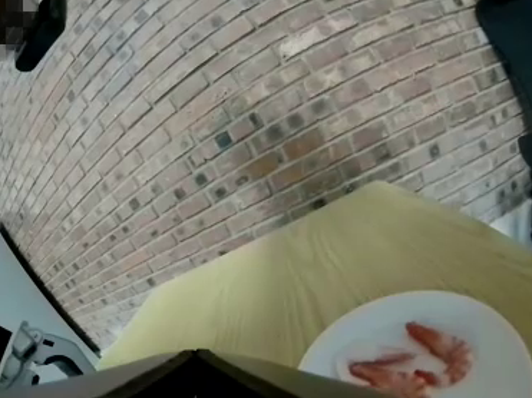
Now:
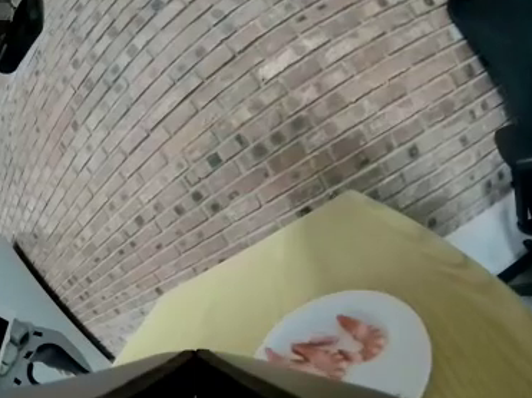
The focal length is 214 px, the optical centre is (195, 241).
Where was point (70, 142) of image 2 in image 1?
[65, 114]
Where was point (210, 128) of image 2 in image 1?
[221, 104]
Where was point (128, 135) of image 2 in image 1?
[129, 107]
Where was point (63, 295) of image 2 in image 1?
[48, 282]
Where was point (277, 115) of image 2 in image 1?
[297, 95]
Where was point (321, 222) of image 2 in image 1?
[344, 214]
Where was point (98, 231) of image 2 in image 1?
[88, 213]
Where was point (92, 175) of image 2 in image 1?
[86, 151]
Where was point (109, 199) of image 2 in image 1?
[103, 178]
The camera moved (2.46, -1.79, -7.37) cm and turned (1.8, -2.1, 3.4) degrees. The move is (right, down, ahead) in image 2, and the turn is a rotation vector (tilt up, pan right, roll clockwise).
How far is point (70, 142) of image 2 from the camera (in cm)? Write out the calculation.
Same point in image 1: (65, 114)
Lens distortion: too large to triangulate
Depth ≈ 77.8 cm
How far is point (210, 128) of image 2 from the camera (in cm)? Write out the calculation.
Same point in image 1: (221, 104)
Lens distortion: too large to triangulate
Depth ≈ 61.2 cm
